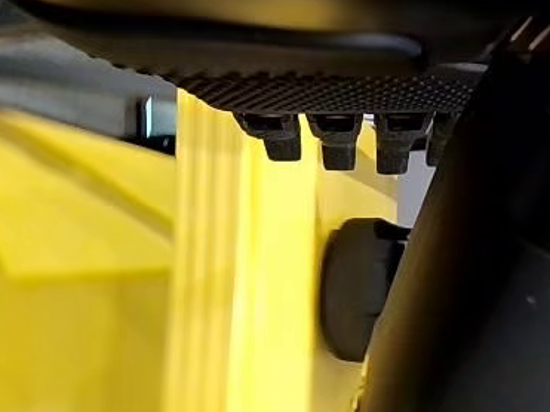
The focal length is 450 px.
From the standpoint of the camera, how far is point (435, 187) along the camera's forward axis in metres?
0.060

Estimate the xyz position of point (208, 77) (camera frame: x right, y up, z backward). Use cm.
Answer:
(-1.0, 2.0, -7.4)

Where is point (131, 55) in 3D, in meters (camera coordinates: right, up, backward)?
(-0.019, 0.020, -0.066)

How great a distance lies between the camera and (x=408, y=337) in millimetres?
63

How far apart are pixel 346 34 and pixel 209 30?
0.017 metres

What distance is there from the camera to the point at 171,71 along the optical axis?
70 millimetres

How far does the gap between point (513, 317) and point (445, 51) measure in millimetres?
34

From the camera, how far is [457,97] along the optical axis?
0.231 ft

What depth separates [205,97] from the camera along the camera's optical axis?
8.8cm

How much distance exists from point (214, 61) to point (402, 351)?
0.050m

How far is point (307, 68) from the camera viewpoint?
0.062 m

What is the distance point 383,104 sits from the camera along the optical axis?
0.077m

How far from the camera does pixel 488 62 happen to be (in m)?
0.055

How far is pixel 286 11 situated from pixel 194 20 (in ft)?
0.039

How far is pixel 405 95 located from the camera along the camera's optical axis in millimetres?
71

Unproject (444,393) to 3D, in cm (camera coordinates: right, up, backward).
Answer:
(2.3, -2.6, -5.8)

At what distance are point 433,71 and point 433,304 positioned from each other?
0.033 meters

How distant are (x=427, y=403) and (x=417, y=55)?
0.048 meters
